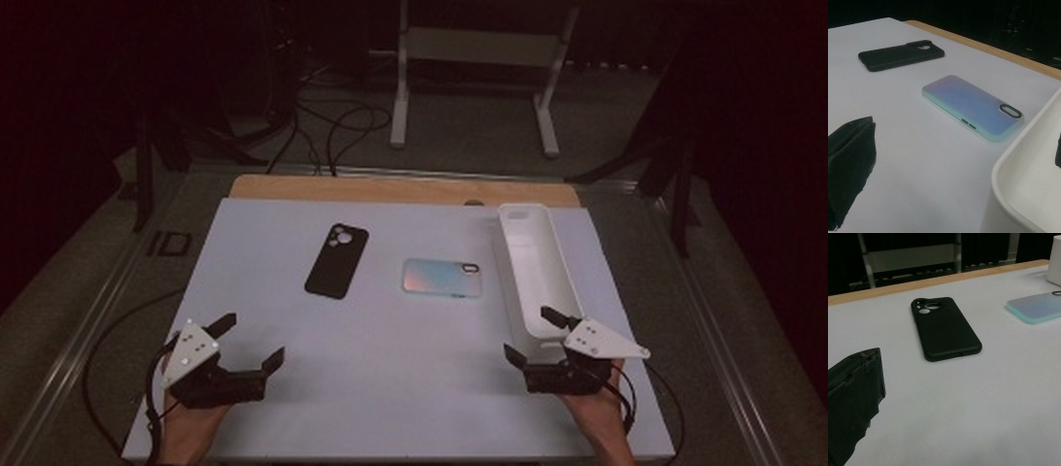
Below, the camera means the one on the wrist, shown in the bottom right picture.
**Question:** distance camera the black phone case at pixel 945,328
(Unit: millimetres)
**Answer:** 310mm

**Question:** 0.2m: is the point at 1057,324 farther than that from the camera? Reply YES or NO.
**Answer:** YES

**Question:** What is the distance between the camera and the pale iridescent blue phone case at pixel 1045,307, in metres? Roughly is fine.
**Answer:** 0.36m

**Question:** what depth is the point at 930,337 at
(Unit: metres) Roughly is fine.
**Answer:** 0.29m

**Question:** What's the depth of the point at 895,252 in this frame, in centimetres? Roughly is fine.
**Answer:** 165cm

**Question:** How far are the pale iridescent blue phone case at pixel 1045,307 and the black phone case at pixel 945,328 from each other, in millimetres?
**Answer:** 191mm

